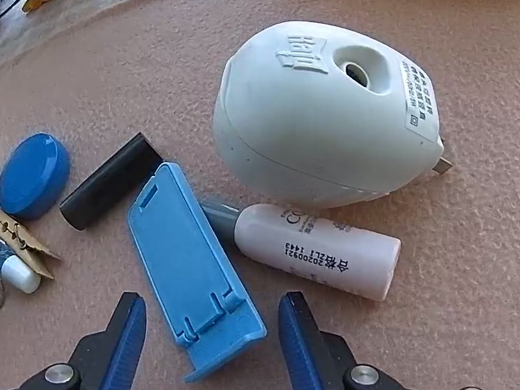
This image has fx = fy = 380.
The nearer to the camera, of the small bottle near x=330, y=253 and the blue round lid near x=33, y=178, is the small bottle.
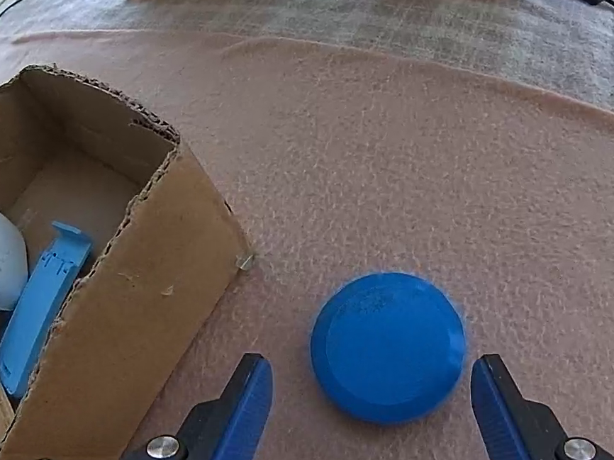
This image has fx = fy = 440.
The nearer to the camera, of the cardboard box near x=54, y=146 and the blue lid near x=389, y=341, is the blue lid.
